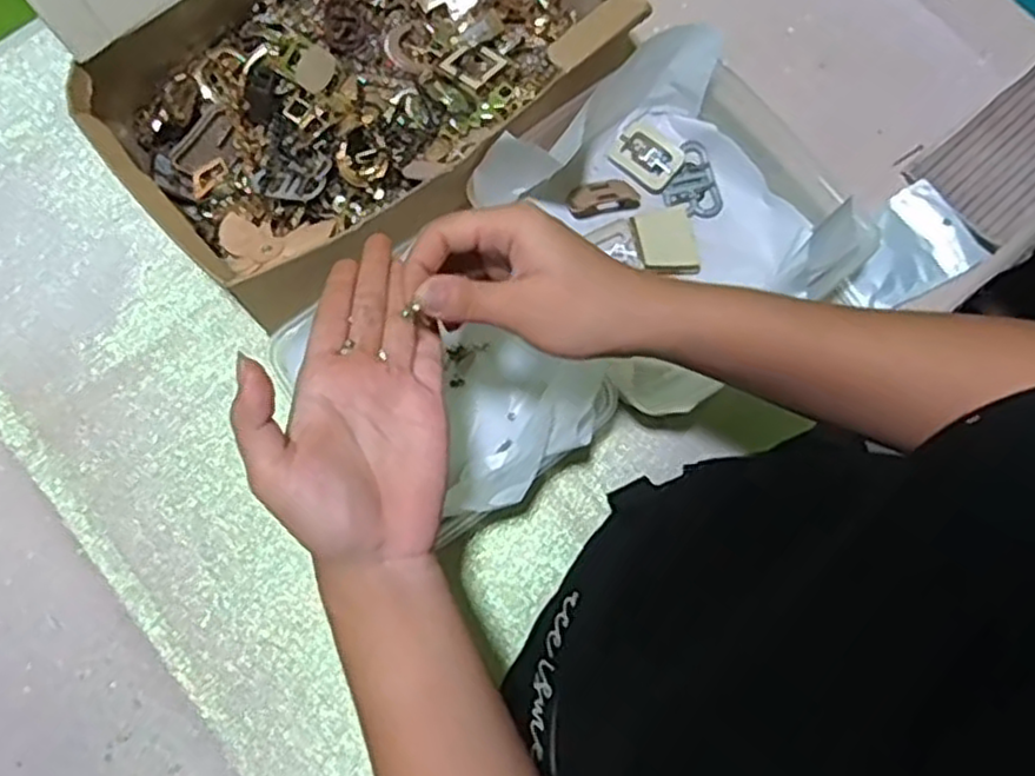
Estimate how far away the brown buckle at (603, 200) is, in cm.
57.5
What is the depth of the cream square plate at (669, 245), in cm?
56.5
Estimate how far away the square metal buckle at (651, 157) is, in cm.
58.2
